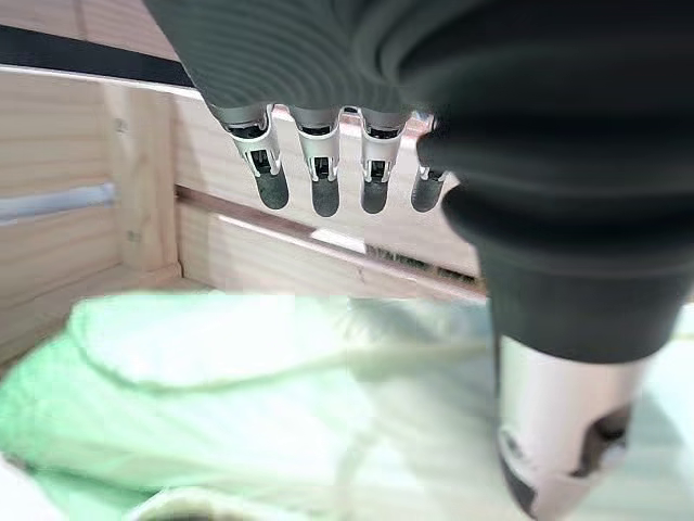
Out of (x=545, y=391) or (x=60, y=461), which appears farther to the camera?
(x=60, y=461)

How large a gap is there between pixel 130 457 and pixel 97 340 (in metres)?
0.08

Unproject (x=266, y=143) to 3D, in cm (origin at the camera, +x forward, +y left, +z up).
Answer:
(14.0, 3.7, 5.7)

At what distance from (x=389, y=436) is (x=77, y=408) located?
111 millimetres

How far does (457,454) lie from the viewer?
0.385ft

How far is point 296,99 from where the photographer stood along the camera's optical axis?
88mm

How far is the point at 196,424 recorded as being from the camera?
0.11 m

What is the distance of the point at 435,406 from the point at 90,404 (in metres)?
0.13

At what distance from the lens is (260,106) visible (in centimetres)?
10.1

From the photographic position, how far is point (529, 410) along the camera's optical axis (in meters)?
0.07

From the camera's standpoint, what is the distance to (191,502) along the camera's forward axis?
9.9cm

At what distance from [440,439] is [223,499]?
0.07 meters

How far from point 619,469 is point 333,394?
99 millimetres

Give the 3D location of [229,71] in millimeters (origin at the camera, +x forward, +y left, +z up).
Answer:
(79, 30, 49)

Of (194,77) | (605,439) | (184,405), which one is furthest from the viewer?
(184,405)

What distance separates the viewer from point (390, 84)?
0.227ft

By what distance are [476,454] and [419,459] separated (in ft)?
0.07

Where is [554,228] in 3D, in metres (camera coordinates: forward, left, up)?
(0.053, -0.031, 0.008)

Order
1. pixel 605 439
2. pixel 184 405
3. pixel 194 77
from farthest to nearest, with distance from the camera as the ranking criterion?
1. pixel 184 405
2. pixel 194 77
3. pixel 605 439

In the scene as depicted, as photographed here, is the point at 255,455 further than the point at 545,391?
Yes

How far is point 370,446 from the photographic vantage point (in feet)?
0.36

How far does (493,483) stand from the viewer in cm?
10.9
